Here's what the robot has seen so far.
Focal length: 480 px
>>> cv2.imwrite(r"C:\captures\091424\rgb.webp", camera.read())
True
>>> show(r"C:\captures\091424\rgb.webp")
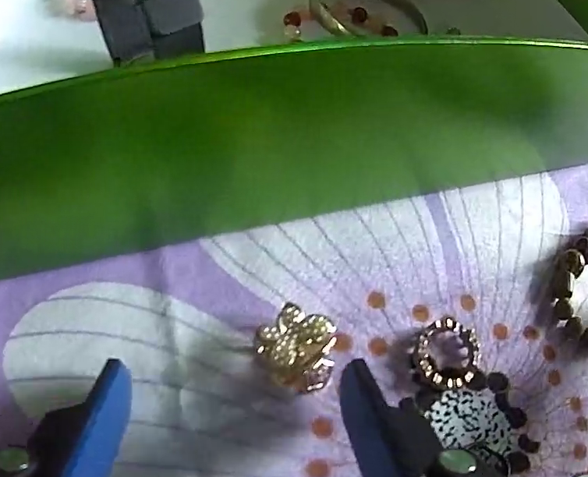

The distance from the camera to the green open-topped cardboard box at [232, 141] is 4.3 in.
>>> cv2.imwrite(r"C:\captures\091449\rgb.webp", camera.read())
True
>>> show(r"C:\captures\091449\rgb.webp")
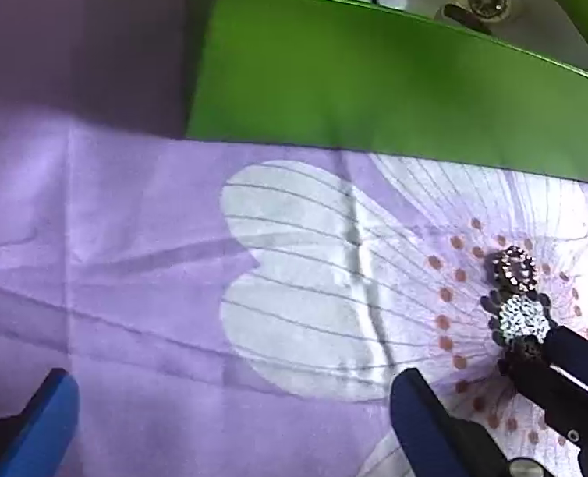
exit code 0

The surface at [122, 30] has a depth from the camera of 7.8 in.
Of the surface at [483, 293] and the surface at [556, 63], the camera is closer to the surface at [556, 63].
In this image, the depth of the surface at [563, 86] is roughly 6.8 in.
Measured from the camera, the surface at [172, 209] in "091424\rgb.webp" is 5.0 in away.
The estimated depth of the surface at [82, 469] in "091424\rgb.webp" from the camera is 2.9 in.
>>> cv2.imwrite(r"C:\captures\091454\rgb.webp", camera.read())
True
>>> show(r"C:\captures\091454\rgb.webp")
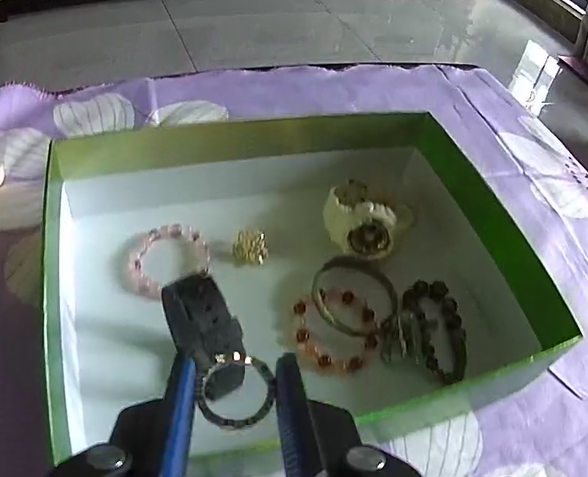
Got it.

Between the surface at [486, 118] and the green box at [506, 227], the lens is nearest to the green box at [506, 227].
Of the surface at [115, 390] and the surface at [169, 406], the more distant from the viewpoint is the surface at [115, 390].
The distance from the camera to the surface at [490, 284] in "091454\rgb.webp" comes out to 12.3 in.
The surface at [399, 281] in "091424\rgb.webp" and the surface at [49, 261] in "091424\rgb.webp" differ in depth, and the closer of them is the surface at [49, 261] in "091424\rgb.webp".
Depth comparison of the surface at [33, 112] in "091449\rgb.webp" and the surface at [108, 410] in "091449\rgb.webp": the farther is the surface at [33, 112] in "091449\rgb.webp".
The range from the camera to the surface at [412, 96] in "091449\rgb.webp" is 6.8 in.
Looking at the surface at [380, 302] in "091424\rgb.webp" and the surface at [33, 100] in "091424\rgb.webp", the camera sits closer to the surface at [33, 100] in "091424\rgb.webp".
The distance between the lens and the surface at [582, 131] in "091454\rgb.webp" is 59.5 in.
